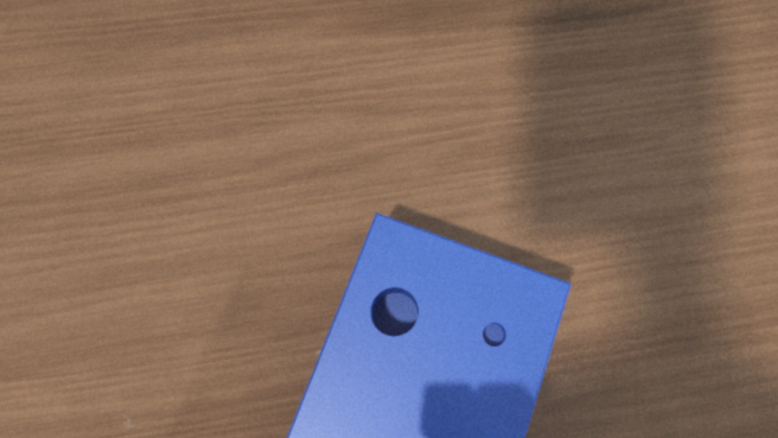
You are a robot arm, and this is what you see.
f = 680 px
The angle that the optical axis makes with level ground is 78 deg.
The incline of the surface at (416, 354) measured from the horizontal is 0 deg.
